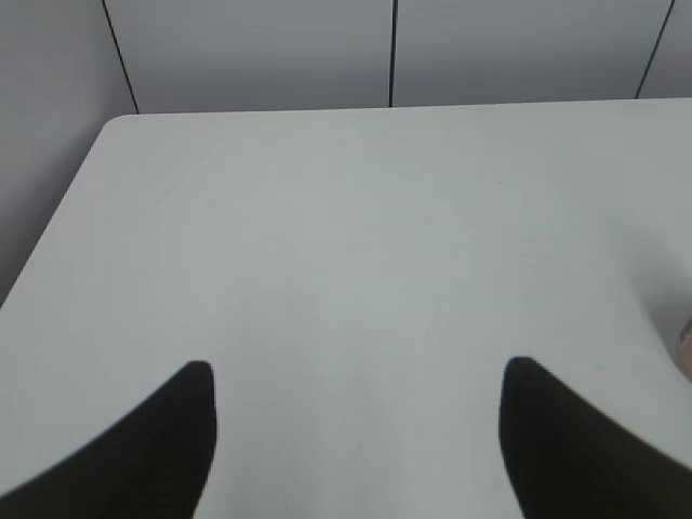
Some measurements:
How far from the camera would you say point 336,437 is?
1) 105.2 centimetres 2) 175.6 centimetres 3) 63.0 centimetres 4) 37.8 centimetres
4)
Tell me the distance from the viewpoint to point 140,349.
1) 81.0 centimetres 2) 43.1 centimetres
2)
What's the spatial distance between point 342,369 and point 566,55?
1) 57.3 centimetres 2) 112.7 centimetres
1)
